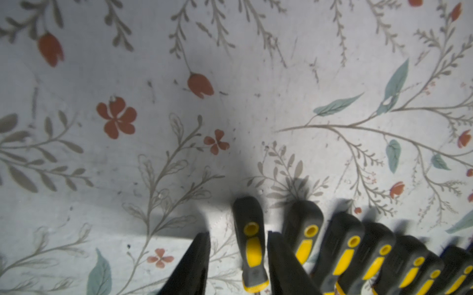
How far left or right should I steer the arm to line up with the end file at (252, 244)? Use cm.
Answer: Right by 0.8 centimetres.
